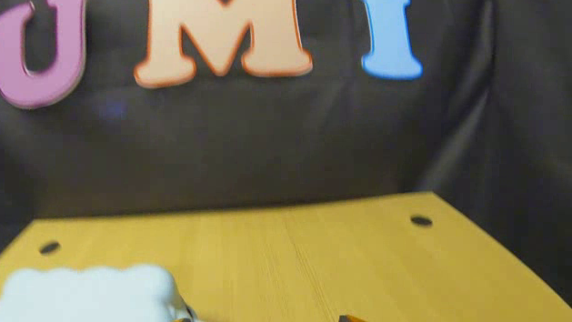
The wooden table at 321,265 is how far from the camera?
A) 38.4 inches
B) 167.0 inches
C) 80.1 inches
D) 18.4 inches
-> D
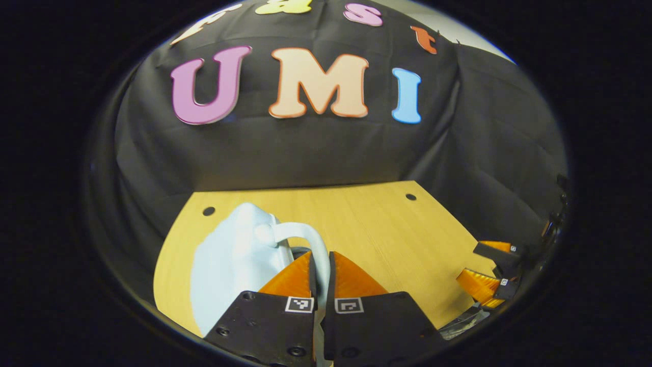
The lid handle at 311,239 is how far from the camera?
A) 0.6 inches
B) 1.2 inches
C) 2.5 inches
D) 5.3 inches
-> D
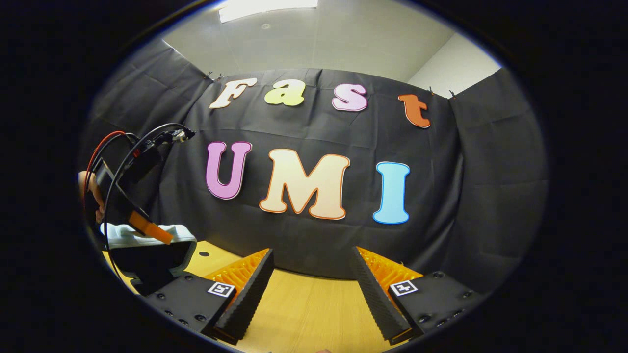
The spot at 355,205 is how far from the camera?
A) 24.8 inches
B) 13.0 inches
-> A
